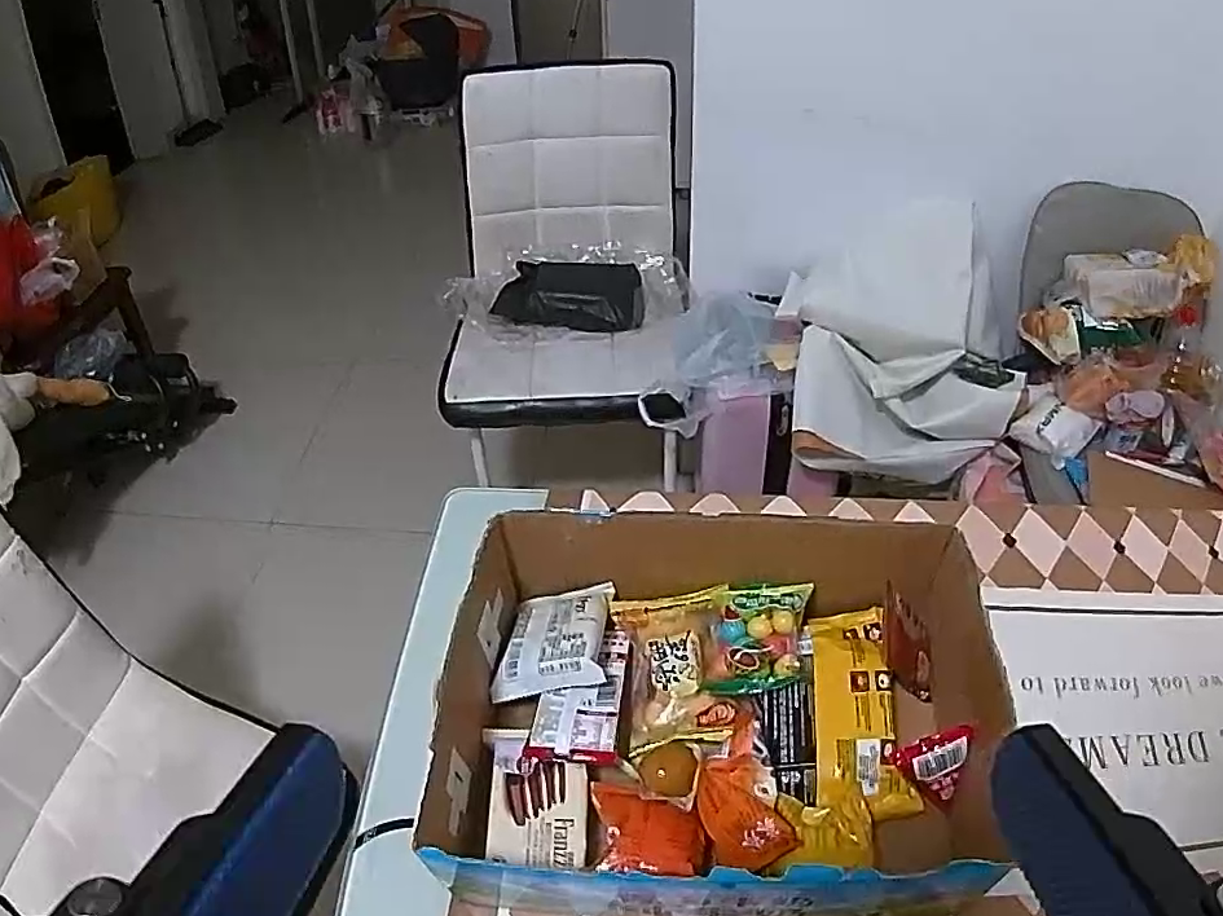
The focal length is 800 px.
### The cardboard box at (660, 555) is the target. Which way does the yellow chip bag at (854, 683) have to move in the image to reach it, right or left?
left

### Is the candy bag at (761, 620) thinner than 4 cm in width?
No

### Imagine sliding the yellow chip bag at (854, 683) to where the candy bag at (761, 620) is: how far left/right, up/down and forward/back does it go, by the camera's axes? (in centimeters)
6.2 left; 4.2 up; 1.9 forward

